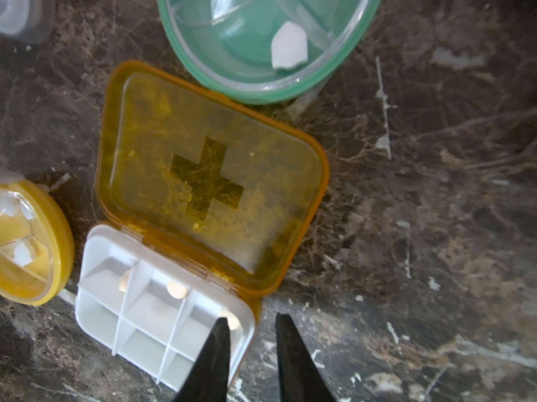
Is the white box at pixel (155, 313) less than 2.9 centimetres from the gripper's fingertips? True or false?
False.
